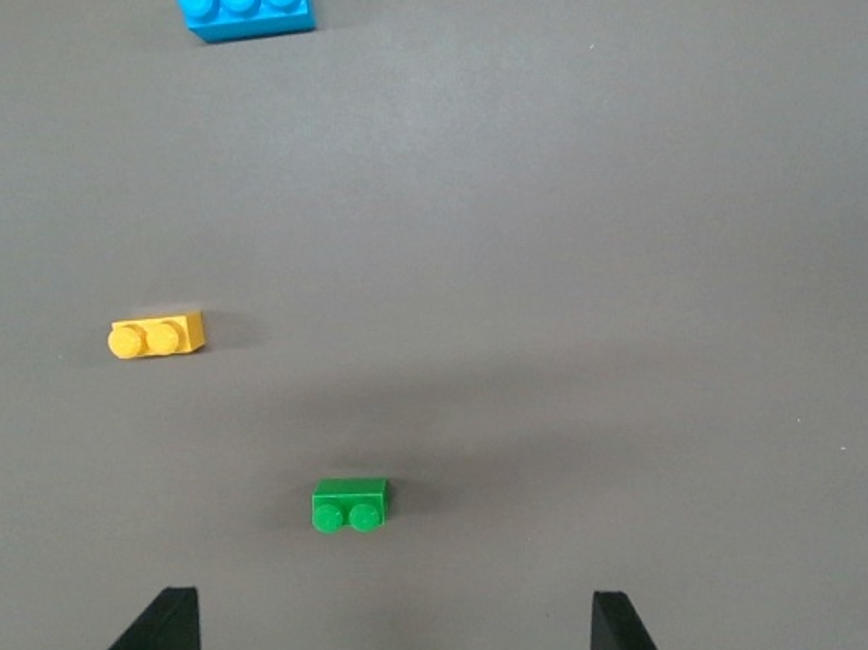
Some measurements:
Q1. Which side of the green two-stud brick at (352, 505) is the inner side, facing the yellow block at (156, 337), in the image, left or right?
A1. Left

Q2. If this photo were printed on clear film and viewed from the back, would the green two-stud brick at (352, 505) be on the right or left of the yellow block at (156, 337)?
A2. Left

